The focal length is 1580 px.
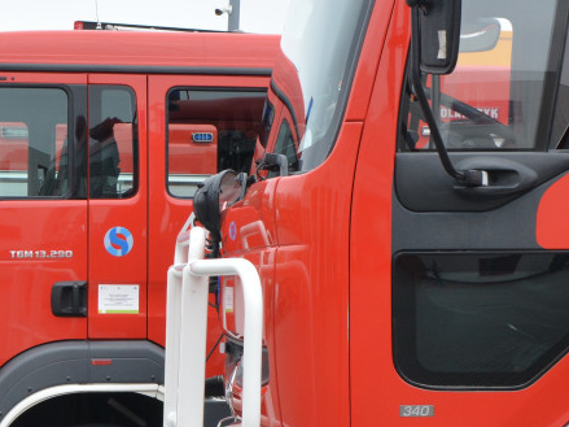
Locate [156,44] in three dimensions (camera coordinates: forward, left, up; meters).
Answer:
(7.92, 0.64, 0.84)

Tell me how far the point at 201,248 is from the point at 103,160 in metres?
3.06

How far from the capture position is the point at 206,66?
793cm

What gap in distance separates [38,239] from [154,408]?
0.99 metres

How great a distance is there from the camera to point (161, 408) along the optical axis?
7.55 m

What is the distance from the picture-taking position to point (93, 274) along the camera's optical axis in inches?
299

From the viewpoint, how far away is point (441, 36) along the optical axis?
3914 mm

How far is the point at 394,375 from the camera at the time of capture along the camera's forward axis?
4075mm

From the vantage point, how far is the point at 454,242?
4.10 m

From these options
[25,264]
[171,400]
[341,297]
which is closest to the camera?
[341,297]

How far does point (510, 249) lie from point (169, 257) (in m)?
3.73

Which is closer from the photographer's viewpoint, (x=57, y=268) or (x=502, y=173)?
(x=502, y=173)

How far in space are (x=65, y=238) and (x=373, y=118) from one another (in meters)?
3.75

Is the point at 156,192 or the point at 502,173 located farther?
the point at 156,192

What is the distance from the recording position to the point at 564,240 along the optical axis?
4.09 meters

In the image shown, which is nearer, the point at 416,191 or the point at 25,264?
the point at 416,191

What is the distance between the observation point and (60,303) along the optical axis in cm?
756

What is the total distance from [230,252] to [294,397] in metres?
0.92

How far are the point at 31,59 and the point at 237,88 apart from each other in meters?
1.04

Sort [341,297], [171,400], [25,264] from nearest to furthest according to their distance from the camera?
1. [341,297]
2. [171,400]
3. [25,264]

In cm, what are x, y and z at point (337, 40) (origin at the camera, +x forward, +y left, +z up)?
(431, -14, 46)

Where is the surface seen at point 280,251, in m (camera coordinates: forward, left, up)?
(4.29, 0.01, -0.10)

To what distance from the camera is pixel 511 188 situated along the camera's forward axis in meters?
4.08
